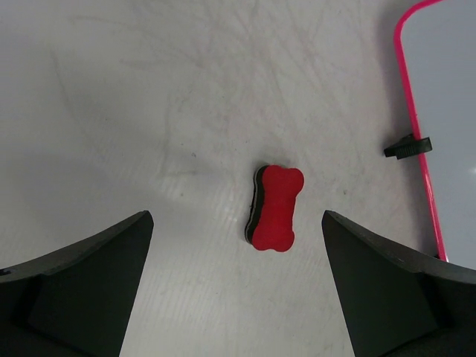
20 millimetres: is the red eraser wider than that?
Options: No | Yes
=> Yes
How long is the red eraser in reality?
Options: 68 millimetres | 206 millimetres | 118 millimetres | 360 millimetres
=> 68 millimetres
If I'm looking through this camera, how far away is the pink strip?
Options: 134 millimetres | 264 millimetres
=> 264 millimetres
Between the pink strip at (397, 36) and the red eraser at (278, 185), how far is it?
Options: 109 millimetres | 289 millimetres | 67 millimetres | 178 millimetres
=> 178 millimetres
